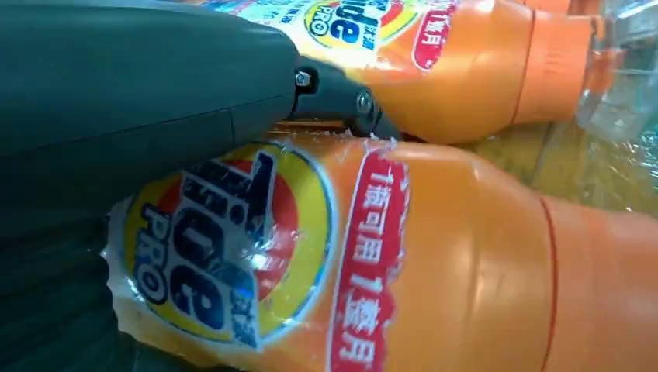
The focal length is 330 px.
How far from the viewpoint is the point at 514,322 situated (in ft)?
0.26
